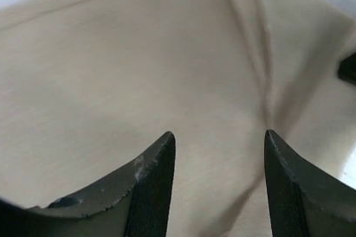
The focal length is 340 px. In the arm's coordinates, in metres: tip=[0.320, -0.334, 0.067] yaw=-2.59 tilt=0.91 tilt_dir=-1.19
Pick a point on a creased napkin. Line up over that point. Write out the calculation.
Creased napkin: pixel (102, 74)
Going straight down, the gripper lands at: (197, 125)
Offset right in the image ≈ -0.055 m
Offset up in the image ≈ 0.030 m
Image right, in the arm's axes = (cos(yaw), sin(yaw)) = (cos(-2.59), sin(-2.59)) = (-0.852, -0.524)
Image up, in the arm's axes = (-sin(yaw), cos(yaw)) = (0.524, -0.852)
Move = offset right × image right + offset up × image up = -0.055 × (-0.852, -0.524) + 0.030 × (0.524, -0.852) = (0.063, 0.003) m
New position = tip + move = (0.320, -0.334) + (0.063, 0.003) = (0.383, -0.331) m
Length of the move = √(0.063² + 0.003²) = 0.063 m
Already lined up (within 0.02 m)? 0.063 ≥ 0.02, so no
